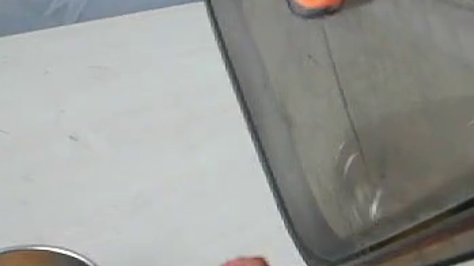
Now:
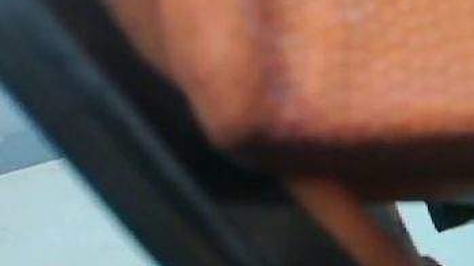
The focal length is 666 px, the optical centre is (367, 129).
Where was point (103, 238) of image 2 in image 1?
[191, 86]
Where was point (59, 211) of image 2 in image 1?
[149, 58]
